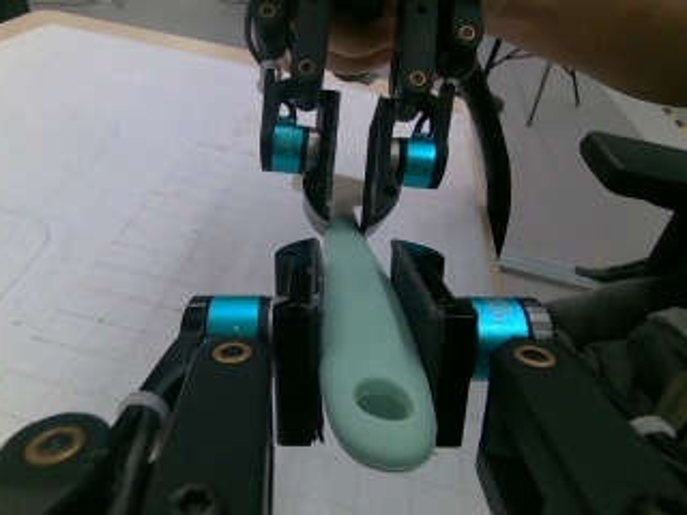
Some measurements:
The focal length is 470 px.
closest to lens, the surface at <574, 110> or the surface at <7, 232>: The surface at <7, 232>
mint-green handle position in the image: <372, 331>
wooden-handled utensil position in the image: Not in the image
